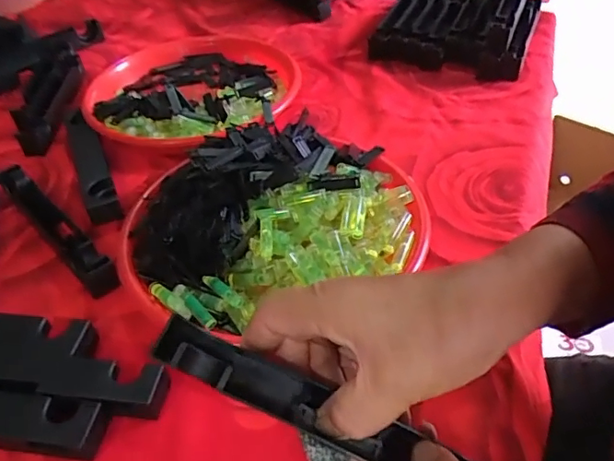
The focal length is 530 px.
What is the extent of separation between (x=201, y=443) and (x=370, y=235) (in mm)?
203

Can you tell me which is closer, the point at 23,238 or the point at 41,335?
the point at 41,335

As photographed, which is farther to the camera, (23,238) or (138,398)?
(23,238)

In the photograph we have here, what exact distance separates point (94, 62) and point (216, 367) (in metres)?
0.608

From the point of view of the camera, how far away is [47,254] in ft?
1.543

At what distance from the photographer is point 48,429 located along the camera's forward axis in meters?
0.332

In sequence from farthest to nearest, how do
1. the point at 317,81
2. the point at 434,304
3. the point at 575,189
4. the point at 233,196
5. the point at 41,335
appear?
the point at 575,189
the point at 317,81
the point at 233,196
the point at 41,335
the point at 434,304

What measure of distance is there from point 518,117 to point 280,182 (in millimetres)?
312

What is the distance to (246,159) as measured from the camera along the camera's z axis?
45.6 cm

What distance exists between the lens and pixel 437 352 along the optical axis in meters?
0.229

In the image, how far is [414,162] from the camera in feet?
1.790

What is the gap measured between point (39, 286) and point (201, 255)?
0.148 meters

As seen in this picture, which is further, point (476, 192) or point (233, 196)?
point (476, 192)

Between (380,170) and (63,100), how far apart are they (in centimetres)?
45.1

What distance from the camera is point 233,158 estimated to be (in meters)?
0.454

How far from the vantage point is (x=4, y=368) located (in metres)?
0.366

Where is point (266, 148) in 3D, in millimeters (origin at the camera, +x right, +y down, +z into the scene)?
(-36, -72, 470)

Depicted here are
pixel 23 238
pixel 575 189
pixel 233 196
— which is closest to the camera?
pixel 233 196

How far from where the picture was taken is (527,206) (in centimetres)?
49.3

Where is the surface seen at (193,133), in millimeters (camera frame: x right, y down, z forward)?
(-118, -101, 553)

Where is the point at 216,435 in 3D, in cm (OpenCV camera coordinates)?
(-5.5, 12.6, 32.5)

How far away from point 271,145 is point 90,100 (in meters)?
0.254

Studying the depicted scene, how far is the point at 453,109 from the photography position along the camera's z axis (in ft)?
2.027
